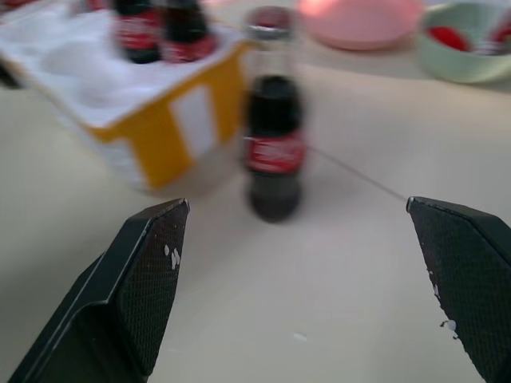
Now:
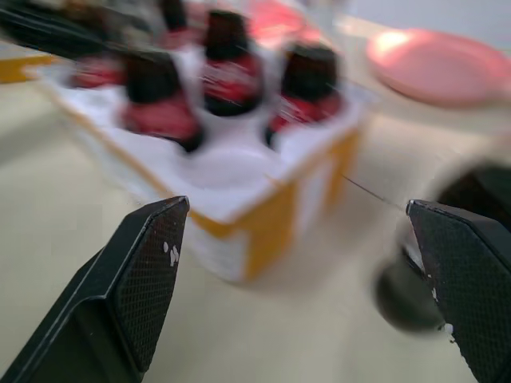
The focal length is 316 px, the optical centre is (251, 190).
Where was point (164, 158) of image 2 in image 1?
[77, 90]
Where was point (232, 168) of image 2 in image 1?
[128, 98]
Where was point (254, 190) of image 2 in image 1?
[128, 109]
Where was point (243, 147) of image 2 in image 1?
[141, 83]
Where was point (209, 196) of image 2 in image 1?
[96, 113]
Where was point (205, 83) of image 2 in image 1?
[123, 34]
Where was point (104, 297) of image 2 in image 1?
on the gripper
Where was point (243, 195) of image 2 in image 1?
[119, 112]
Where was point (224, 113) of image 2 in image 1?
[140, 60]
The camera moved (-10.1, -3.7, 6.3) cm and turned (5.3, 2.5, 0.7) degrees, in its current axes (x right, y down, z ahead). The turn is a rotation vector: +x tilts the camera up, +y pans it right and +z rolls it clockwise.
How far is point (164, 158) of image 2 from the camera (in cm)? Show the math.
In image 1: (77, 90)
Lens distortion: small
Without the rotation = (77, 90) rotated by (-5.3, -2.5, -0.7) degrees = (62, 121)
Shift in x = 62 - 164 = -102 px
Pixels from centre = 62 - 251 = -189 px
Depth = (focal length · move right - pixels from centre · move ahead) / shift = (316 · (-10.1) - (-189) · 6.3) / (-102) = (-3191.6 - (-1190.7)) / (-102) = -2000.9 / (-102) = 19.6 cm
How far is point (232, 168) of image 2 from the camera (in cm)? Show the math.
In image 1: (128, 98)
Lens distortion: small
Without the rotation = (128, 98) rotated by (-5.3, -2.5, -0.7) degrees = (114, 129)
Shift in x = 114 - 232 = -118 px
Pixels from centre = 114 - 251 = -137 px
Depth = (focal length · move right - pixels from centre · move ahead) / shift = (316 · (-10.1) - (-137) · 6.3) / (-118) = (-3191.6 - (-863.1)) / (-118) = -2328.5 / (-118) = 19.7 cm
